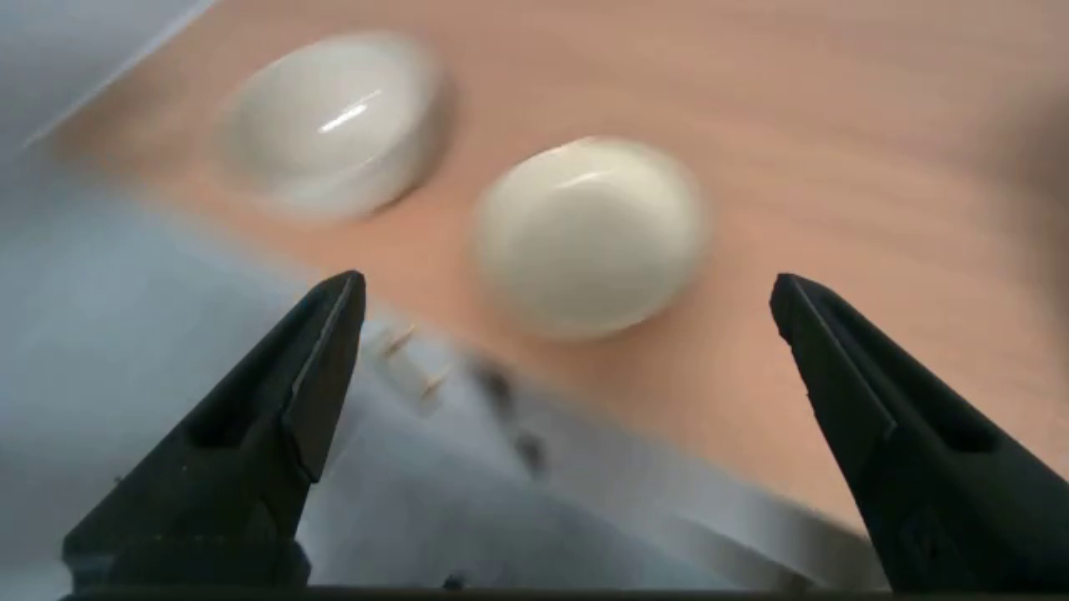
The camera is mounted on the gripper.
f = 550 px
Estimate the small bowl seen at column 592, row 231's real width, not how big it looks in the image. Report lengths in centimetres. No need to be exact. 14 cm
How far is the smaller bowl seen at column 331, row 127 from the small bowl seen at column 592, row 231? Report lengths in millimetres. 226 mm
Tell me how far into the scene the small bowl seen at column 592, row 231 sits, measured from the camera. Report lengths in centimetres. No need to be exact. 36 cm
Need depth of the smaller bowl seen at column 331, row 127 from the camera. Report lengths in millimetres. 428 mm
